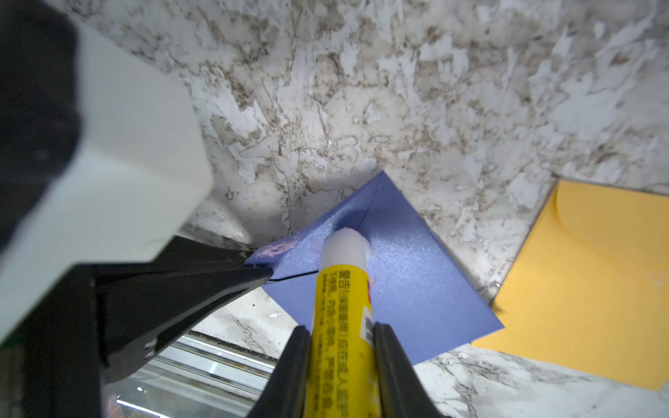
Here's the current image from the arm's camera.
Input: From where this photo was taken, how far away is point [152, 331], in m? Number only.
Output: 0.091
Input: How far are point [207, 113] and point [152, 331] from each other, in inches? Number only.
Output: 3.8
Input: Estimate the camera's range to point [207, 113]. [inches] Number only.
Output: 4.8
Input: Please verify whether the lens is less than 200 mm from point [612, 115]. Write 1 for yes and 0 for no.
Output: 1
